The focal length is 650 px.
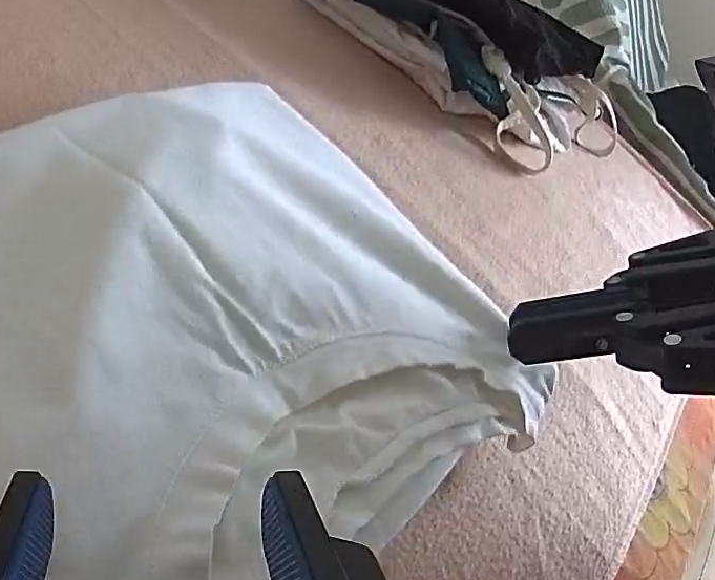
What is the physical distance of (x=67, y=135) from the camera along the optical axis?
0.681ft

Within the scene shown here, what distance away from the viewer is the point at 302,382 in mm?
190

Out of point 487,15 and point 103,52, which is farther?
point 487,15

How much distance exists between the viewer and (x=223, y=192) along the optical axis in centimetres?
21.8

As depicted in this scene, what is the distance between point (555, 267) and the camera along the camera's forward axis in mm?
384

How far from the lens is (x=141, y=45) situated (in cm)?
34.0

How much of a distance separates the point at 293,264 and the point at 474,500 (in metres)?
0.10

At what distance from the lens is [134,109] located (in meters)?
0.23

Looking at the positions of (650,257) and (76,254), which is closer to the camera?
(76,254)

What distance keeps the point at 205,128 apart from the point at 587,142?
0.51m

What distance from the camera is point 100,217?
18.5 cm

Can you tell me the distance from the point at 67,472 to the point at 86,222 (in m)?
0.08

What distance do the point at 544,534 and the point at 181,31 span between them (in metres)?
0.34

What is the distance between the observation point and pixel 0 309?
6.12 inches

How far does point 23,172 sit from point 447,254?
20.6cm

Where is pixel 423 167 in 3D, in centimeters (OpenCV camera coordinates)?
(4.2, -7.3, 38.7)

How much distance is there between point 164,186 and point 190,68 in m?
0.17

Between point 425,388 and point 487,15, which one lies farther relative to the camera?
point 487,15

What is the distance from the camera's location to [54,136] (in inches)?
8.10

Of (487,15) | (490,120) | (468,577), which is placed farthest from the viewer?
(490,120)

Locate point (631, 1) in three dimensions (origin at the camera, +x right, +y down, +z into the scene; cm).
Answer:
(56.6, -53.7, 108.2)

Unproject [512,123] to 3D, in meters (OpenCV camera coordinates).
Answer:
(0.125, -0.125, 0.478)

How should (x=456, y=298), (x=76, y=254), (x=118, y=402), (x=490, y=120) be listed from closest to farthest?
(x=118, y=402) < (x=76, y=254) < (x=456, y=298) < (x=490, y=120)
